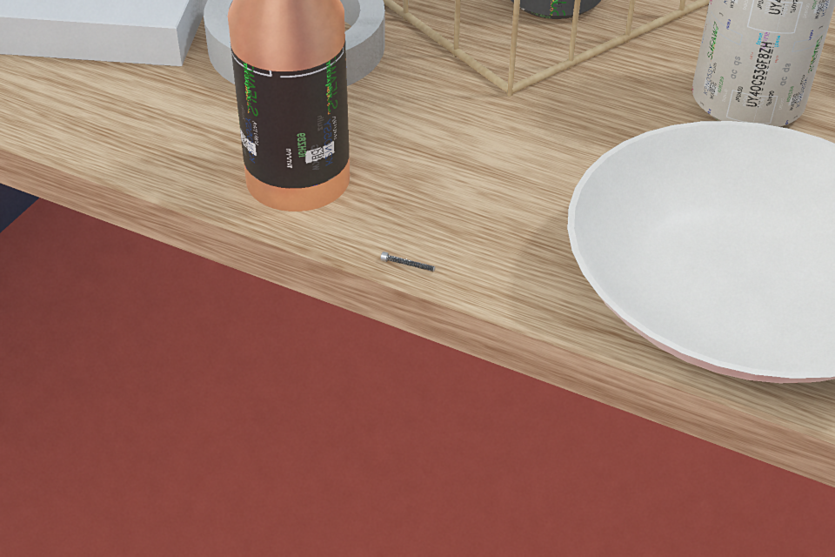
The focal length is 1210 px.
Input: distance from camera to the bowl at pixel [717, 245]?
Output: ~58.7 cm
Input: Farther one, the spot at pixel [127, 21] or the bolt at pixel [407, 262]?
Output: The spot at pixel [127, 21]
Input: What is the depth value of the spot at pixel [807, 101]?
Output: ~68.1 cm
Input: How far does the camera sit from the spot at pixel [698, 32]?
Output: ~73.1 cm
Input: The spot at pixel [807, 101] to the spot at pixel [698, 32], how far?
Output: ~8.6 cm
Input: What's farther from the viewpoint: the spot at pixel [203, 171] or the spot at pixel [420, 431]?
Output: The spot at pixel [420, 431]
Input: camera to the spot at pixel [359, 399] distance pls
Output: ~141.1 cm
